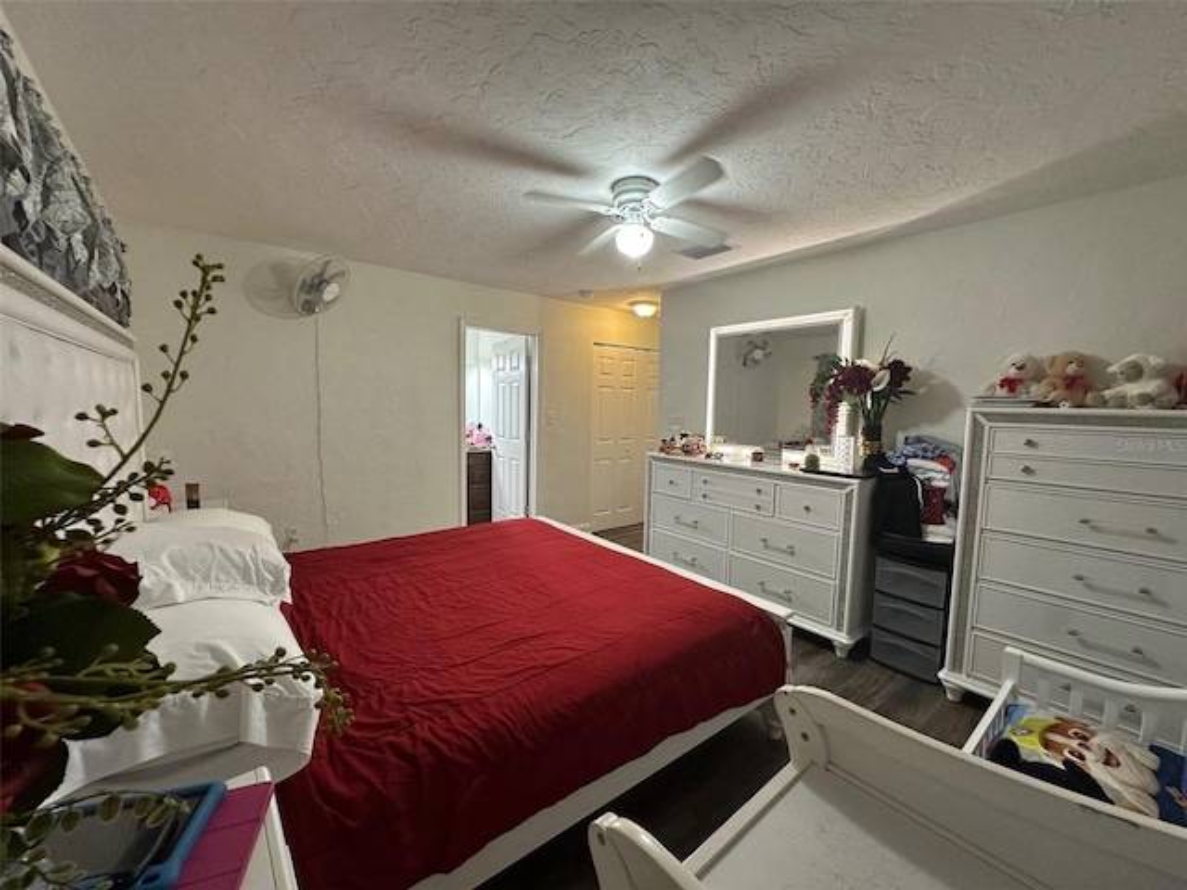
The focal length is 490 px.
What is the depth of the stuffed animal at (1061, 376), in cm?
214.5
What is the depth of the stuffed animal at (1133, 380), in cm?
192.9
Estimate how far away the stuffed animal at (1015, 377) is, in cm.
228.3
